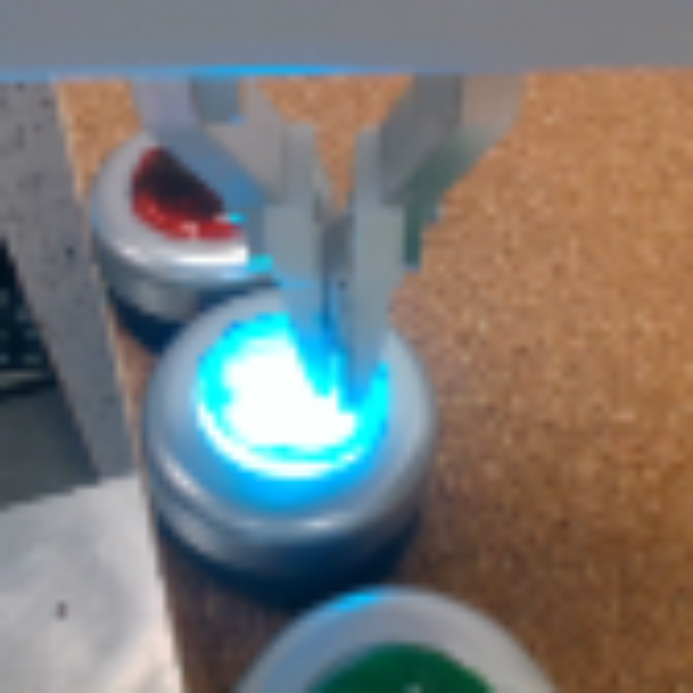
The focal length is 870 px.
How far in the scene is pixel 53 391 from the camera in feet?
5.178

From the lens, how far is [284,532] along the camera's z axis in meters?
0.184

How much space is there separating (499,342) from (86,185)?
144mm

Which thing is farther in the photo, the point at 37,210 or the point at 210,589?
the point at 37,210

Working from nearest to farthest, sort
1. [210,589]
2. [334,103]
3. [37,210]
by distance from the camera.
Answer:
[210,589] < [334,103] < [37,210]

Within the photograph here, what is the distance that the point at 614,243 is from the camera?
27.0 centimetres

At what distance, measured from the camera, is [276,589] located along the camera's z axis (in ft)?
0.664

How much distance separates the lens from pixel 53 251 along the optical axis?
1.056 metres

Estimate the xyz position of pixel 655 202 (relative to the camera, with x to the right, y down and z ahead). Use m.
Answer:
(0.097, -0.047, 0.280)

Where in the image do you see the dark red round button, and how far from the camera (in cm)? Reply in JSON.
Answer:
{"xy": [169, 210], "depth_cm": 23.0}

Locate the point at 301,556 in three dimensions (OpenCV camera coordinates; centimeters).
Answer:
(-1.2, 4.5, 18.8)

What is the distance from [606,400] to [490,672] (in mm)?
96

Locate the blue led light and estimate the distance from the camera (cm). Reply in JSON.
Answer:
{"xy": [292, 400], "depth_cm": 18.4}

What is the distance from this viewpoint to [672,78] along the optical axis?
32.2cm

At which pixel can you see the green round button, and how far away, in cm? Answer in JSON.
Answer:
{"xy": [400, 655], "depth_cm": 16.3}

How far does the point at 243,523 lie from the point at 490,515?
0.064m

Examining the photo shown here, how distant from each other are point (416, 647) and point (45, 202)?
0.939m

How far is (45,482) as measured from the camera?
147.0 cm

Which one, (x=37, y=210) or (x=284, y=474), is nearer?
(x=284, y=474)

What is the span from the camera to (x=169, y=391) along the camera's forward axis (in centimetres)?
19.5
